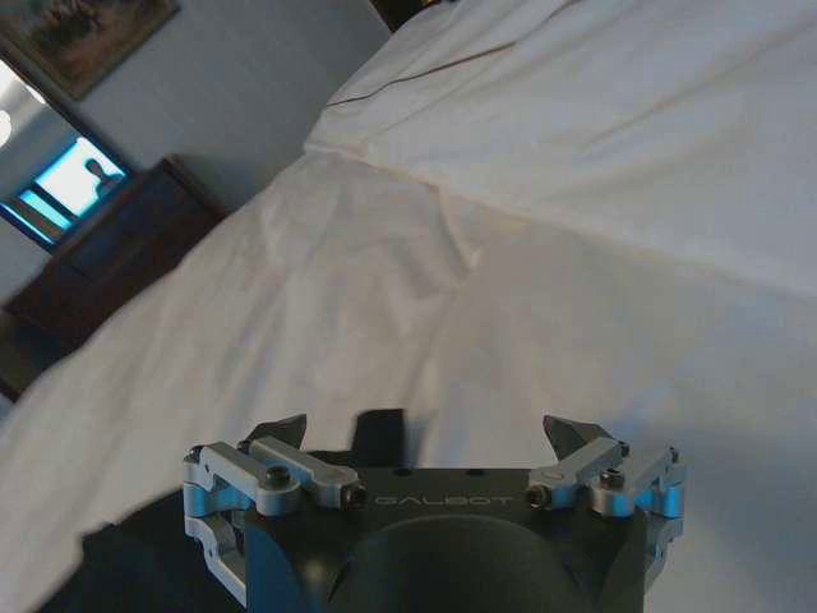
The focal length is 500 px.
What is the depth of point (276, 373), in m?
0.49
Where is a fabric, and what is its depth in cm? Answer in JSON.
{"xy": [559, 224], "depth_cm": 35.8}
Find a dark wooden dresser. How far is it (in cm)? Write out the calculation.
Pixel: (132, 242)
Edge pixels: (33, 327), (196, 183)
Span in pixels = √((196 − 33)² + (327 − 183)²) = 217 px
Physical span ≈ 115.5 cm
Distance from the camera = focal length × physical span ÷ span in pixels = 500 × 115.5 ÷ 217 = 266.1 cm
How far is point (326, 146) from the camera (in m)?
1.16
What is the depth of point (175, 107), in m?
2.97
